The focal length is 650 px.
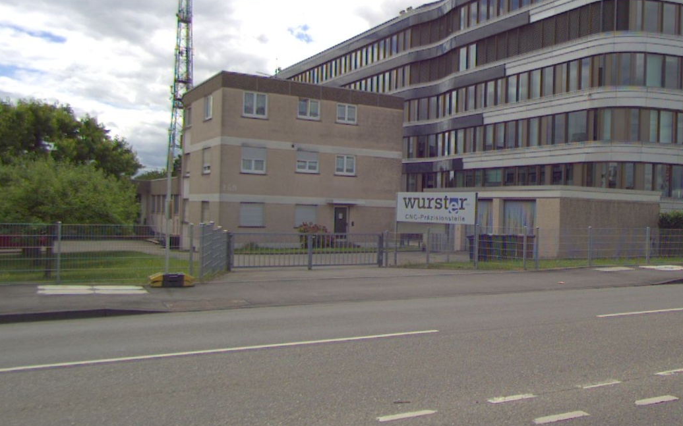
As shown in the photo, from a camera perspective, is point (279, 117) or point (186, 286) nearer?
point (186, 286)

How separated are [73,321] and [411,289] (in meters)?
5.94

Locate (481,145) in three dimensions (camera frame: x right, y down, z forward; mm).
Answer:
(11563, -5347, 52412)

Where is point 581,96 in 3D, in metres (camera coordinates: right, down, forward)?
(16.20, -7.62, 42.07)

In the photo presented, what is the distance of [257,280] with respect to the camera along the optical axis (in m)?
13.5

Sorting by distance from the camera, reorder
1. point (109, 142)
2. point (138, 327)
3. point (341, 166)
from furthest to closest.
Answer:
point (341, 166)
point (109, 142)
point (138, 327)

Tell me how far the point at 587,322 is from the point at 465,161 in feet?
151

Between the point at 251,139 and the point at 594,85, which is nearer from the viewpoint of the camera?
the point at 251,139

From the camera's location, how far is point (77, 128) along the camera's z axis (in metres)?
29.7

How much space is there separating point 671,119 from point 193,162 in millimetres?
30707

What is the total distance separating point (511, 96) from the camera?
4878 centimetres

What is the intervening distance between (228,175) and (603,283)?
2508 centimetres

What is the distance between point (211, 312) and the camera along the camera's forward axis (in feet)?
33.4

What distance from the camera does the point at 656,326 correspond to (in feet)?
27.4

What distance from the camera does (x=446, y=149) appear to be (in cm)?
5741

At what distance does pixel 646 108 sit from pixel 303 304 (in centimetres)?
3724

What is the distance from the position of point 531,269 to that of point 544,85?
33.6m

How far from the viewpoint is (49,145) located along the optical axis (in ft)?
92.6

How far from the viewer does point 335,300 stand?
438 inches

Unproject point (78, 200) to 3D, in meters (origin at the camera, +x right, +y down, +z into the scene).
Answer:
(-6.13, -0.29, 16.58)

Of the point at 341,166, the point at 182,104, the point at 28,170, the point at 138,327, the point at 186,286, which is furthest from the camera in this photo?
the point at 182,104

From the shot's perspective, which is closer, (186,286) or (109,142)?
(186,286)

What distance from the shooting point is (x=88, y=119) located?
29.7 meters
